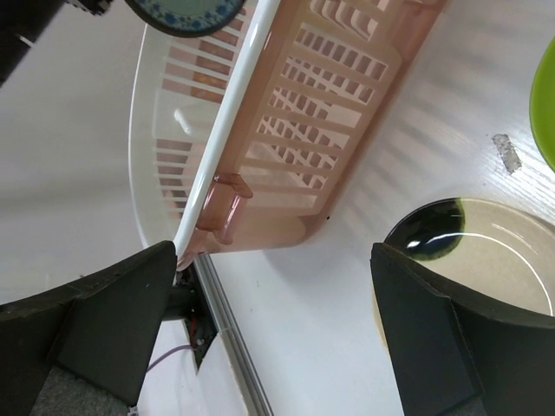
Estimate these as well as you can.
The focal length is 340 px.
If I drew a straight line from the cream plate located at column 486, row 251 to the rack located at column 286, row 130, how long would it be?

6.6 inches

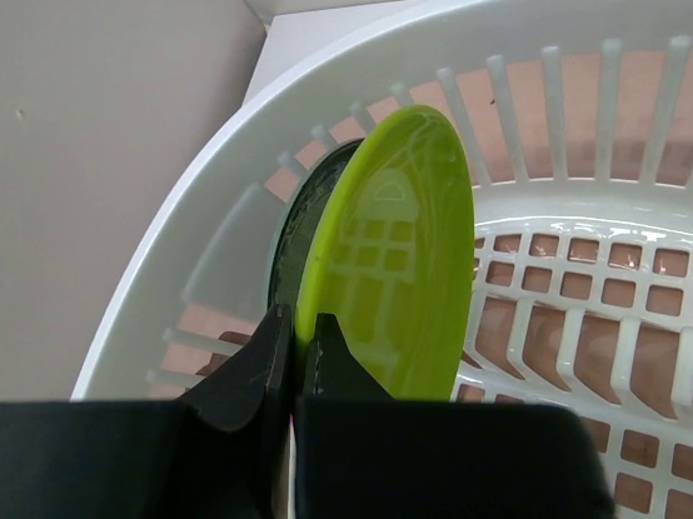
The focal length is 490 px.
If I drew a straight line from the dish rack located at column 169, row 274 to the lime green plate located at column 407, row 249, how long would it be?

4.7 inches

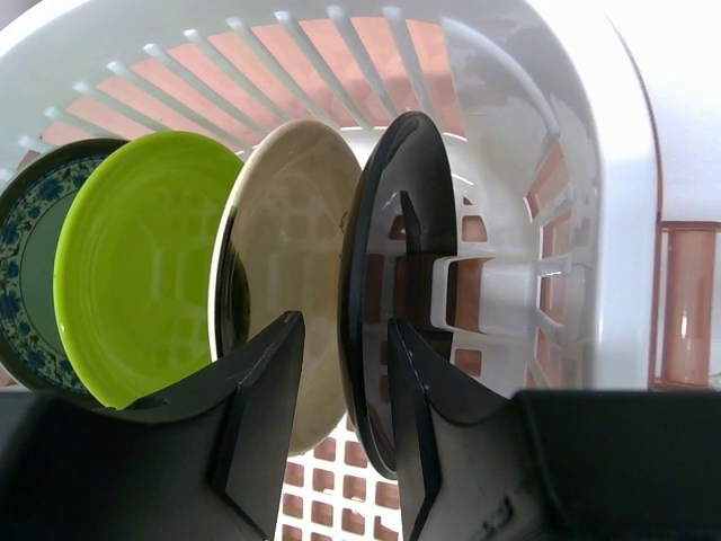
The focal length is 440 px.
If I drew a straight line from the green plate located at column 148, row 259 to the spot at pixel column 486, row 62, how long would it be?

6.6 inches

